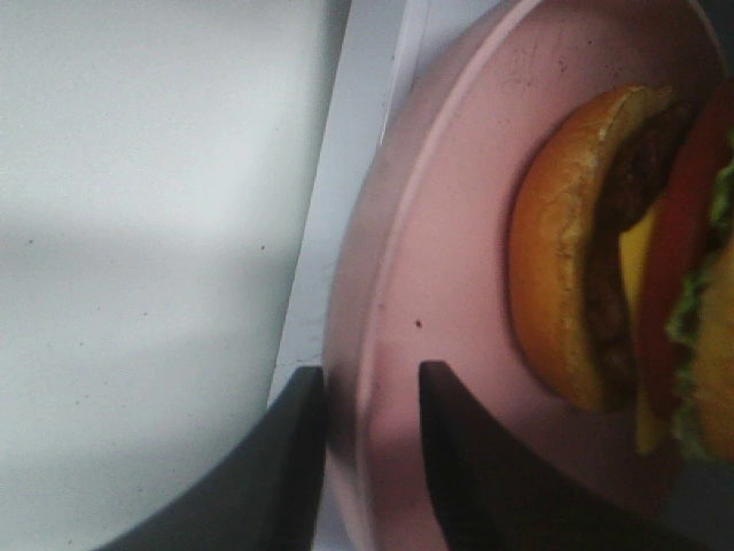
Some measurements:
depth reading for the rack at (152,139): not in frame
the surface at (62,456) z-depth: 17 cm
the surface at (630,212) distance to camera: 16 cm
